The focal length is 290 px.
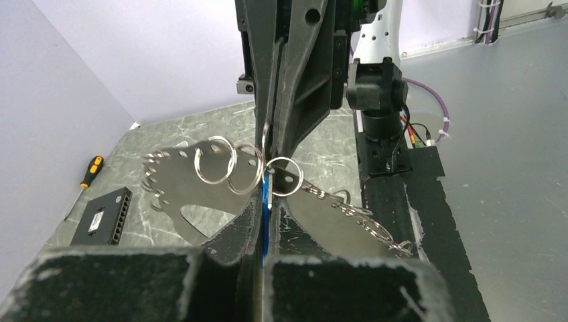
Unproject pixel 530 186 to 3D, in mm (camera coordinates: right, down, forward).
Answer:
(333, 32, 385)

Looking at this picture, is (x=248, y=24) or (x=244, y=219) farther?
(x=248, y=24)

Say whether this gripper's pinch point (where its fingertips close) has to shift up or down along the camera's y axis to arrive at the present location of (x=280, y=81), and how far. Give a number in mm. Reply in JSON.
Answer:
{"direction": "up", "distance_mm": 59}

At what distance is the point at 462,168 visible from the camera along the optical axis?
0.437 metres

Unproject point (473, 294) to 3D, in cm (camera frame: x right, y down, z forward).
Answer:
(21.4, 14.8, 32.2)

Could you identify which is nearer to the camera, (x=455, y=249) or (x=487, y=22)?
(x=455, y=249)

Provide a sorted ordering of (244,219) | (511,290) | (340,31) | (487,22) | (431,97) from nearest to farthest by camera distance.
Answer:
(244,219), (340,31), (511,290), (431,97), (487,22)

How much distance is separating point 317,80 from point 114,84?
882mm

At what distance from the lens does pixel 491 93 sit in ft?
1.721

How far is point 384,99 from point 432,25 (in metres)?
0.384

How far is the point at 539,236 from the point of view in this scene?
13.46 inches

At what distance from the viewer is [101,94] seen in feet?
2.779

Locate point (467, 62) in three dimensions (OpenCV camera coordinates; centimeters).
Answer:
(39.3, -21.4, 60.9)

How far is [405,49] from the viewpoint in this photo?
2.315ft

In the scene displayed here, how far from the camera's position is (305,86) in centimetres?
16.6

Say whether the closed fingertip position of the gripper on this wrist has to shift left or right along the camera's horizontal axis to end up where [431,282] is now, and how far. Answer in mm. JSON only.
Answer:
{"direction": "right", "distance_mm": 23}

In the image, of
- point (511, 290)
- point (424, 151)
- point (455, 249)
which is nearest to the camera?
point (511, 290)

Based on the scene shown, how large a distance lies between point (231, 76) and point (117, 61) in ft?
1.057

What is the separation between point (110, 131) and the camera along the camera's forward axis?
0.860 meters

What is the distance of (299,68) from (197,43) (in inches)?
27.20

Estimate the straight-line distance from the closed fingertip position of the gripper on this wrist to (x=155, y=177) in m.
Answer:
0.065

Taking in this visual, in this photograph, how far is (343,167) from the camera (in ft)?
1.702

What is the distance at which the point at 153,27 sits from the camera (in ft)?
2.369

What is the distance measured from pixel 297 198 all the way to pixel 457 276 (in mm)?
301

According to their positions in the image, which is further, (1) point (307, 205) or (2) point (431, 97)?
(2) point (431, 97)

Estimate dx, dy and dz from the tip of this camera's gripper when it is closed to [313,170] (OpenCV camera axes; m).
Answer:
(0.061, -0.003, 0.388)
